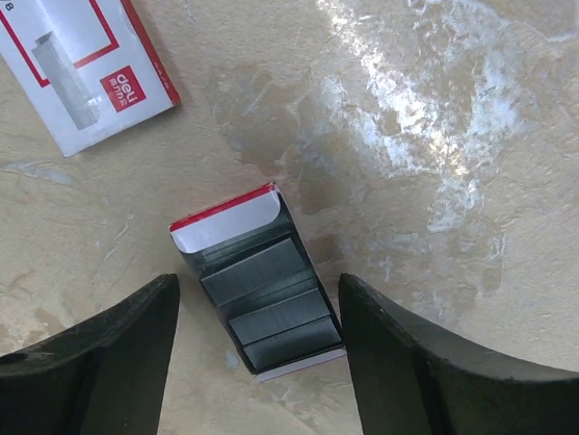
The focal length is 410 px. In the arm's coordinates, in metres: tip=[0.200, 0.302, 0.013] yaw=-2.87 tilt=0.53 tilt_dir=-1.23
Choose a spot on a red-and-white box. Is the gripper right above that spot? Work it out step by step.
Red-and-white box: pixel (83, 58)
Going straight down, the gripper lands at: (257, 283)
Error right in the picture ≈ -0.049 m
Error up in the picture ≈ 0.075 m
Picture right, in the arm's axes = (cos(yaw), sin(yaw)) = (cos(-2.87), sin(-2.87)) = (-0.963, -0.268)
Picture up, in the arm's axes = (-sin(yaw), cos(yaw)) = (0.268, -0.963)
Move = error right * picture right + error up * picture up = -0.049 * (-0.963, -0.268) + 0.075 * (0.268, -0.963) = (0.067, -0.059) m
New position = tip + move = (0.200, 0.302) + (0.067, -0.059) = (0.267, 0.243) m
Distance to move = sqrt(0.067^2 + (-0.059)^2) = 0.089 m
Lined up (within 0.02 m)? 0.089 >= 0.02, so no
